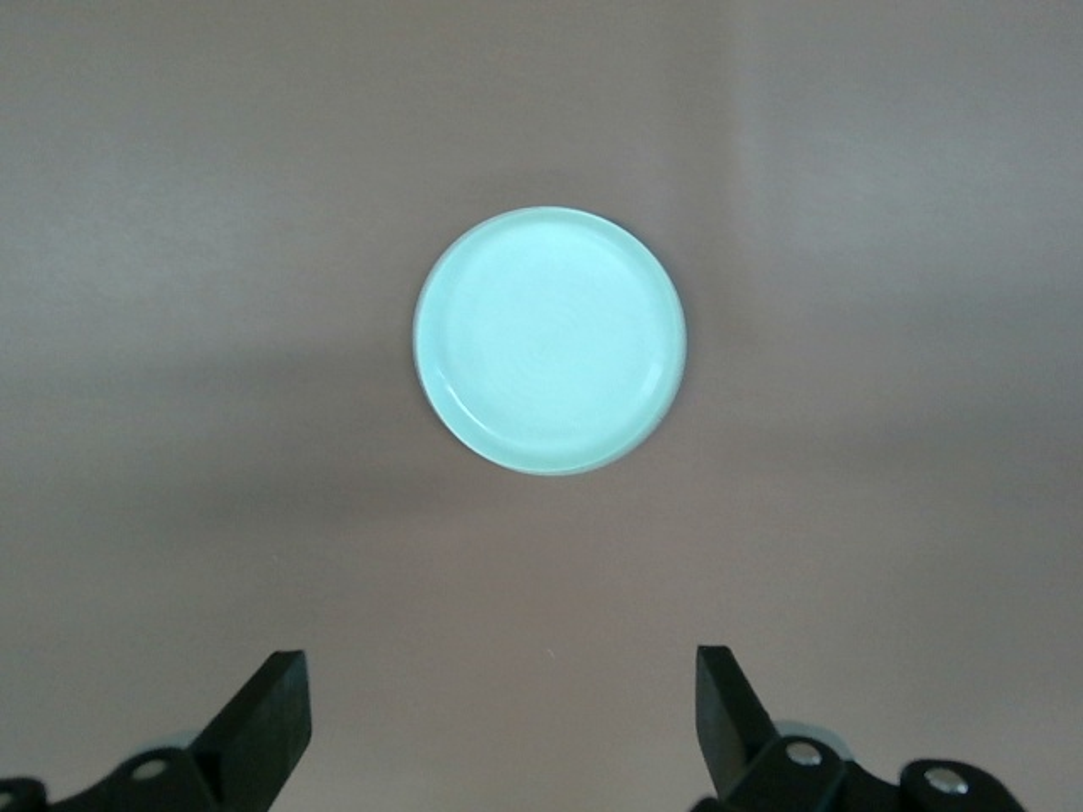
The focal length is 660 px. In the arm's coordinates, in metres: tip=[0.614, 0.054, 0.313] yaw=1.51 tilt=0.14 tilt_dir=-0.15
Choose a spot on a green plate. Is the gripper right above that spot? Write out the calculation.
Green plate: at (550, 342)
Going straight down, the gripper lands at: (537, 400)
Error right in the picture ≈ 0.010 m
Error up in the picture ≈ 0.042 m
Picture right, in the arm's axes = (cos(yaw), sin(yaw)) = (cos(1.51), sin(1.51)) = (0.061, 0.998)
Picture up, in the arm's axes = (-sin(yaw), cos(yaw)) = (-0.998, 0.061)
Move = error right · picture right + error up · picture up = 0.010 · (0.061, 0.998) + 0.042 · (-0.998, 0.061) = (-0.041, 0.013) m
Target = tip + move = (0.614, 0.054) + (-0.041, 0.013) = (0.573, 0.067) m
Length of the move = √((-0.041)² + 0.013²) = 0.043 m
Lined up (within 0.02 m)? 0.043 ≥ 0.02, so no
